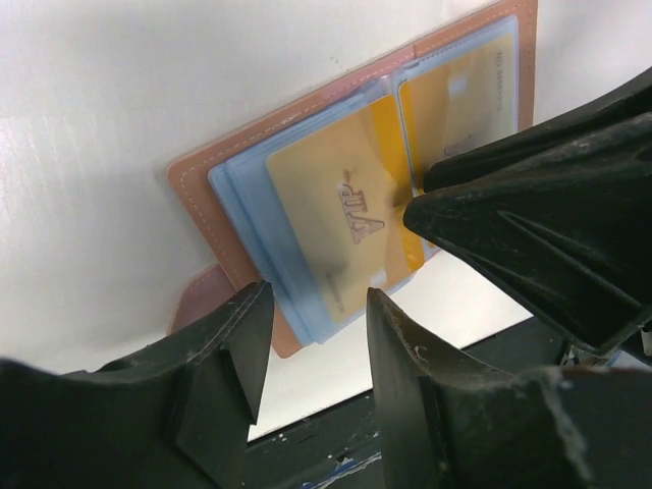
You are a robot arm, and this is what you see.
Query: gripper left or right of the card holder located at (263,173)?
A) right
B) left
Result: A
Query: Is the tan credit card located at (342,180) too far for the gripper's fingertips, given they can travel 8.2 cm at most?
A) Yes
B) No
Result: B
